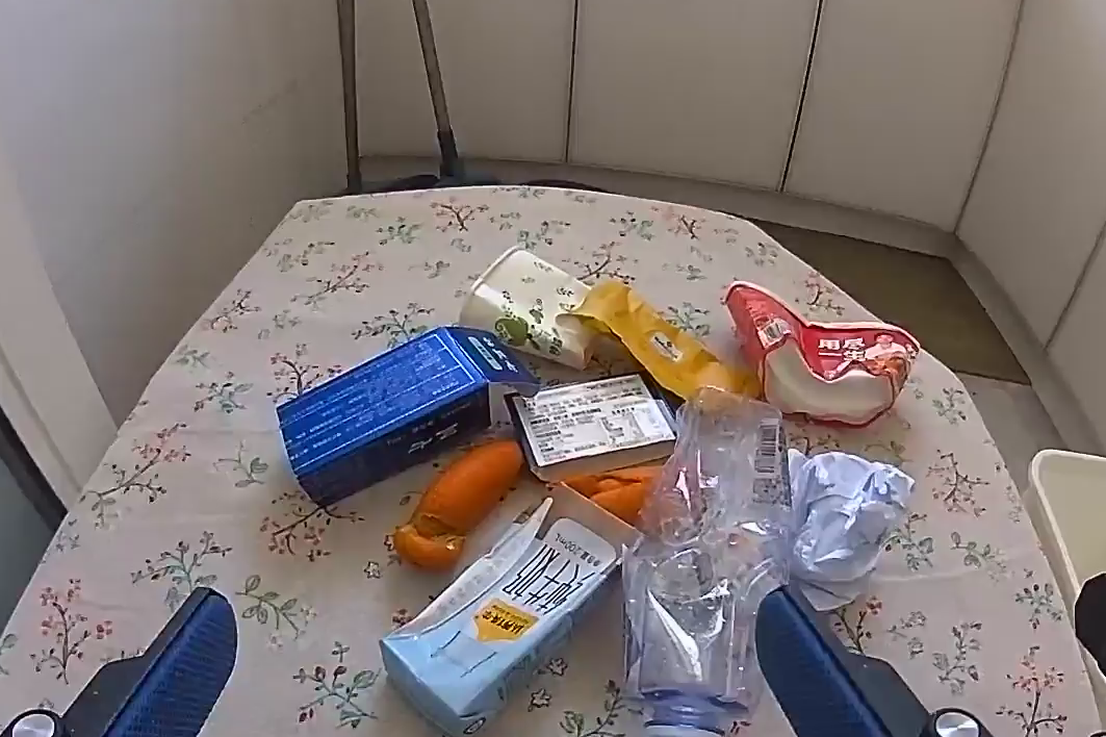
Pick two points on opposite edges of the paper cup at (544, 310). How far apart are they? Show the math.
Real size: about 7.7 cm
Opposite edges: (478, 279), (586, 330)
Size in pixels = sqrt((586 - 478)^2 + (330 - 279)^2) = 119 px
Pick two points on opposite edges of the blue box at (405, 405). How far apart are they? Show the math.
Real size: about 6.3 cm
Opposite edges: (380, 355), (431, 456)
Size in pixels = sqrt((431 - 380)^2 + (456 - 355)^2) = 113 px
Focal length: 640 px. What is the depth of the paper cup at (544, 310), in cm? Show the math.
Depth = focal length * real size / size in pixels = 640 * 7.7 / 119 = 41.4 cm
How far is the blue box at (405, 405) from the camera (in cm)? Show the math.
Depth = focal length * real size / size in pixels = 640 * 6.3 / 113 = 35.7 cm
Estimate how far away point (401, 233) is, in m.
0.53
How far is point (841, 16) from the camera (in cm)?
80.5
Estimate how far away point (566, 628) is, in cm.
26.2
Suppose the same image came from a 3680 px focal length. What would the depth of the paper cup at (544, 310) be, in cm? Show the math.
Depth = focal length * real size / size in pixels = 3680 * 7.7 / 119 = 238.1 cm
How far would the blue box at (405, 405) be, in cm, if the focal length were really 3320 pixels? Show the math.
Depth = focal length * real size / size in pixels = 3320 * 6.3 / 113 = 185.1 cm
